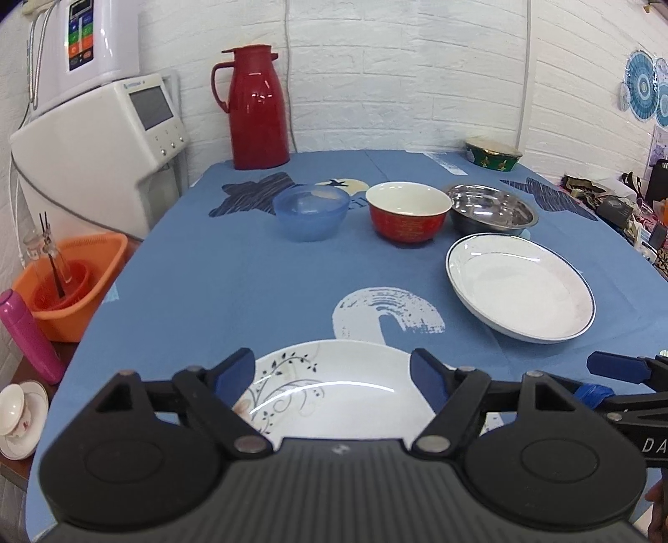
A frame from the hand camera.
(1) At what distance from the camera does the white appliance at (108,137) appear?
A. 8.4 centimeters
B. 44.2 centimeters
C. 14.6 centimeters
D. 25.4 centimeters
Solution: B. 44.2 centimeters
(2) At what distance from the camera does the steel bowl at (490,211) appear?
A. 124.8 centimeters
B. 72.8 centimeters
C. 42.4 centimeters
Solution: C. 42.4 centimeters
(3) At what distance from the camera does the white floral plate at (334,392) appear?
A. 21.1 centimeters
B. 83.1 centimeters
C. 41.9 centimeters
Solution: A. 21.1 centimeters
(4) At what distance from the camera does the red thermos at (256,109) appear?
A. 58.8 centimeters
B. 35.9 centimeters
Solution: A. 58.8 centimeters
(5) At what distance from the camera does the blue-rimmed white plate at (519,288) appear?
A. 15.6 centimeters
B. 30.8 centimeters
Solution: B. 30.8 centimeters
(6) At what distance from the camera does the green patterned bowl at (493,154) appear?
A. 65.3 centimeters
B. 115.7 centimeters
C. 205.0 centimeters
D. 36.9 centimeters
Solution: A. 65.3 centimeters
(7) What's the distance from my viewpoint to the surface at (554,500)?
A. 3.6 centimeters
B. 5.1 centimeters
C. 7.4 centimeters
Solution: A. 3.6 centimeters
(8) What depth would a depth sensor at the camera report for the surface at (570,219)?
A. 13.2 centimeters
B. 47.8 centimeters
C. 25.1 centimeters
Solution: B. 47.8 centimeters
